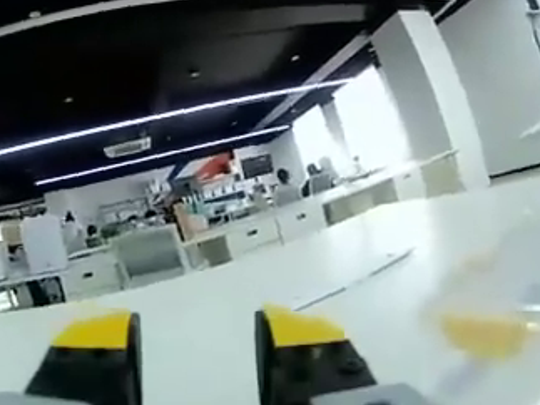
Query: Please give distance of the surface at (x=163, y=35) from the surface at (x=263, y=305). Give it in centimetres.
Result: It comes to 327 centimetres.
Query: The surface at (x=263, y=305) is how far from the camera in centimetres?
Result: The depth is 60 centimetres.
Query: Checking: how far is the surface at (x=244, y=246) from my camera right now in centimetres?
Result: It's roughly 254 centimetres from the lens.
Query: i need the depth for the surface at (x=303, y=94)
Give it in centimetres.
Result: The surface at (x=303, y=94) sits about 570 centimetres away.
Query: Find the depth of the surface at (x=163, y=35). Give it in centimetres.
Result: Approximately 311 centimetres.
